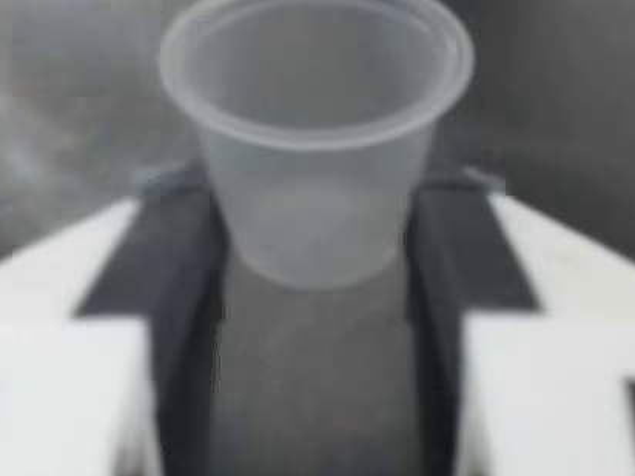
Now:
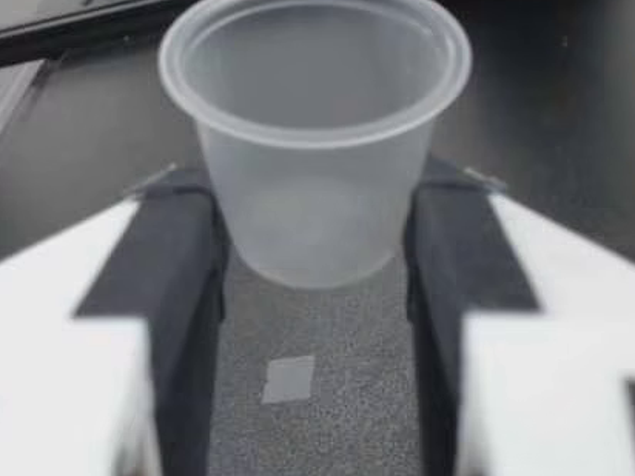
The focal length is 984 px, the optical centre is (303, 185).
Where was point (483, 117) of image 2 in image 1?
out of view
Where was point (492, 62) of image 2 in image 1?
out of view
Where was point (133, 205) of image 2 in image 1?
on the gripper
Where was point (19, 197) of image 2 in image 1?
out of view
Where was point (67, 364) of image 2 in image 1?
on the gripper
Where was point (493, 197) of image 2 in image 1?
on the gripper
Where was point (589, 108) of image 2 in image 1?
out of view
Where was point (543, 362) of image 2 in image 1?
on the gripper
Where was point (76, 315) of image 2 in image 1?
on the gripper
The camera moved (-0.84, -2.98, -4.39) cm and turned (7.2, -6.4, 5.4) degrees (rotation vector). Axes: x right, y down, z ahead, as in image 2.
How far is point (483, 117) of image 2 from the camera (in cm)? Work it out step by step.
Match in image 1: out of view, so can't triangulate
Depth: about 45.2 cm
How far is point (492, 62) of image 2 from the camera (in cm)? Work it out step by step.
Match in image 1: out of view, so can't triangulate
Depth: about 48.8 cm
